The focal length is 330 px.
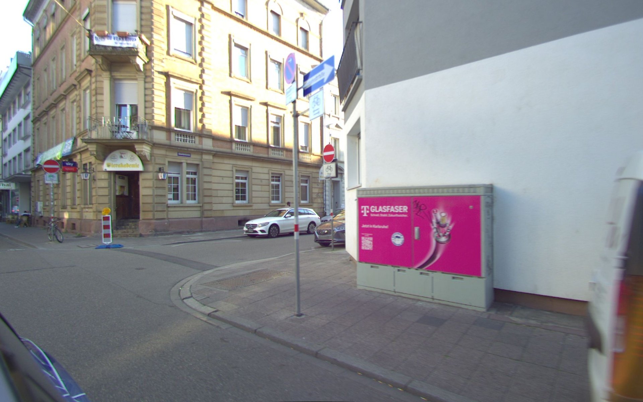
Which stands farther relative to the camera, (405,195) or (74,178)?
(74,178)

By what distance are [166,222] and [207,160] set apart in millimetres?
3995

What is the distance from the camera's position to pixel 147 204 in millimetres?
16329

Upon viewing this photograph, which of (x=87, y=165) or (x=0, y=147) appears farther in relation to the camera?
(x=0, y=147)

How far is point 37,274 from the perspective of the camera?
7.39 meters

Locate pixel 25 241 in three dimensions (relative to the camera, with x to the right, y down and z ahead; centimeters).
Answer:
(-1435, 200, 1648)

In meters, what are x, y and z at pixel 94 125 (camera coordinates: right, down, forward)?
(-10.71, -3.46, 16.11)

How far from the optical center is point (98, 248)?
508 inches

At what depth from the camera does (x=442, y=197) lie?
470cm

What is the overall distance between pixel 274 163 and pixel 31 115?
827 inches

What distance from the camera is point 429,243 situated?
189 inches

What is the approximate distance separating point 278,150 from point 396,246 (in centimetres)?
1847

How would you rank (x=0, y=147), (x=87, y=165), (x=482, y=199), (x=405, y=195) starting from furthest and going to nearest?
(x=0, y=147), (x=87, y=165), (x=405, y=195), (x=482, y=199)

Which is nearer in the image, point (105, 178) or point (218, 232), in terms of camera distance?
point (105, 178)

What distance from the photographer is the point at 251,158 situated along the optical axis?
2079cm

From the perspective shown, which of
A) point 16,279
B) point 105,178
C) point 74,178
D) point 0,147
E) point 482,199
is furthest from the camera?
point 0,147

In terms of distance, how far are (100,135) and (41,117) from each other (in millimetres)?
12770

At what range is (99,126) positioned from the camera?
635 inches

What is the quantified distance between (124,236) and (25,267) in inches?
314

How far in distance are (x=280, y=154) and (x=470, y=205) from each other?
19.3 metres

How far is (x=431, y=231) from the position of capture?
477 centimetres

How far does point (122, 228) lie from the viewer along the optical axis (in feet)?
54.0

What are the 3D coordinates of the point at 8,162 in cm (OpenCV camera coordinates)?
(-3289, -387, 3573)
